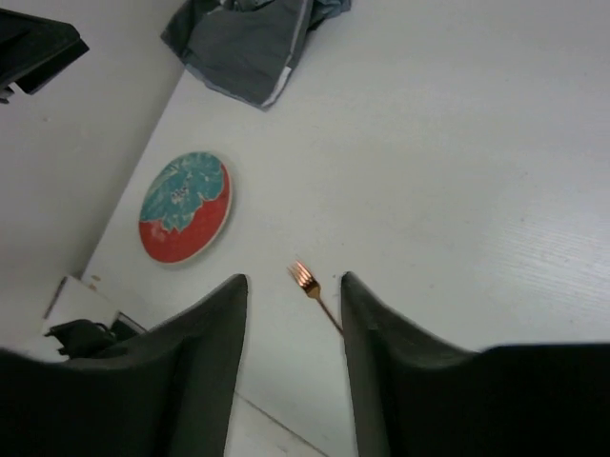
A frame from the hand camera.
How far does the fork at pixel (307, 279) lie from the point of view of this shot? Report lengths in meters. Seen from the camera, the fork at pixel (307, 279) lies at a depth of 0.538 m.
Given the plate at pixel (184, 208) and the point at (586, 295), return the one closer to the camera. Looking at the plate at pixel (184, 208) and the point at (586, 295), what sits nearer the lens is the point at (586, 295).
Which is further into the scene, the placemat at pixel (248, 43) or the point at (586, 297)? Ranking the placemat at pixel (248, 43) and the point at (586, 297) by depth, the farther comes out as the placemat at pixel (248, 43).
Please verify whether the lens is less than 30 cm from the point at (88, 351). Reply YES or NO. NO
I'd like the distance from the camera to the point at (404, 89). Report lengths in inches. The point at (404, 89) has a depth from the camera of 21.8 in.
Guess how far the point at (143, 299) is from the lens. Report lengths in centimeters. Looking through the camera, the point at (143, 299) is about 67.4 cm away.
